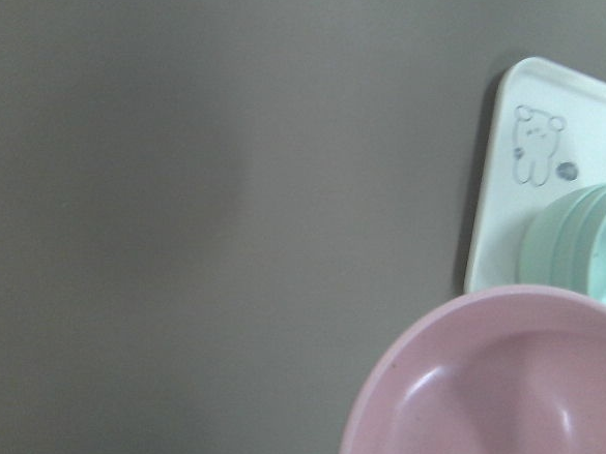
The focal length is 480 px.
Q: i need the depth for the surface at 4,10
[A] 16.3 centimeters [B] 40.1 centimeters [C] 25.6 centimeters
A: C
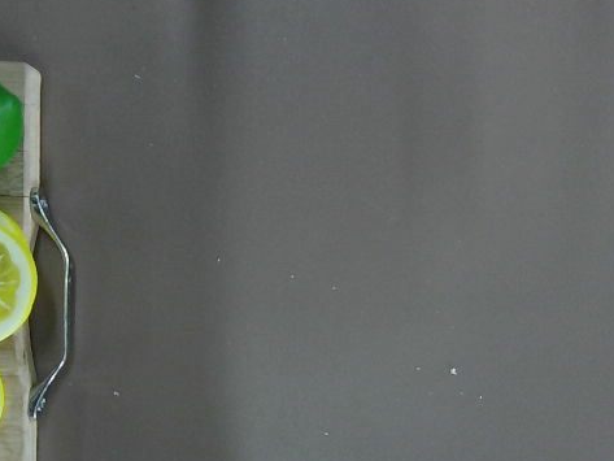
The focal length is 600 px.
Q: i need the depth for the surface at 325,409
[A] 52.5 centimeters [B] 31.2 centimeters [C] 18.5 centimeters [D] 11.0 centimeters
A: B
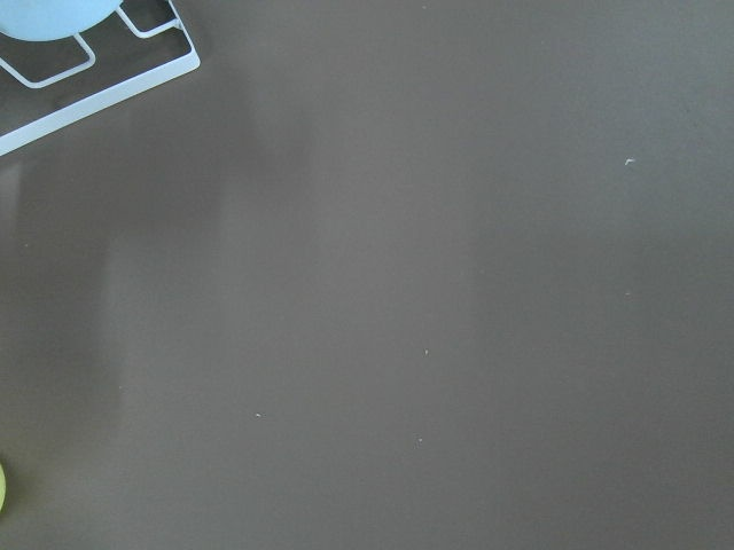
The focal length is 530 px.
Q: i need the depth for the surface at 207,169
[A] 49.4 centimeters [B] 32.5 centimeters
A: B
